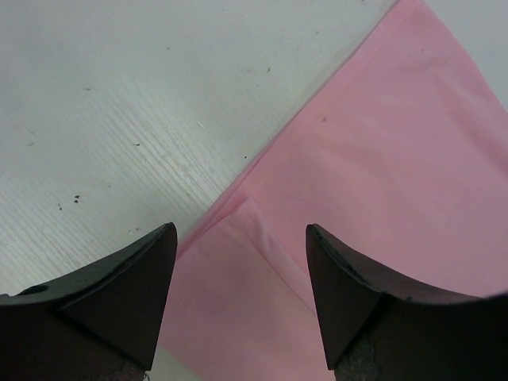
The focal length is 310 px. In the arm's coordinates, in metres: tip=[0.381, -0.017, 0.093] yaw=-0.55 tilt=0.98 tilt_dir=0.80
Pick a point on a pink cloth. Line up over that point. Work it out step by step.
Pink cloth: pixel (392, 160)
Going straight down, the gripper lands at: (212, 224)
Error right in the picture ≈ 0.152 m
Error up in the picture ≈ 0.054 m
Picture right, in the arm's axes = (cos(yaw), sin(yaw)) = (cos(-0.55), sin(-0.55)) = (0.853, -0.523)
Picture up, in the arm's axes = (-sin(yaw), cos(yaw)) = (0.523, 0.853)
Move = error right * picture right + error up * picture up = 0.152 * (0.853, -0.523) + 0.054 * (0.523, 0.853) = (0.158, -0.033) m
New position = tip + move = (0.381, -0.017) + (0.158, -0.033) = (0.539, -0.050) m
Length of the move = sqrt(0.158^2 + (-0.033)^2) = 0.161 m
Lined up before moving (within 0.02 m)? 0.161 >= 0.02, so no
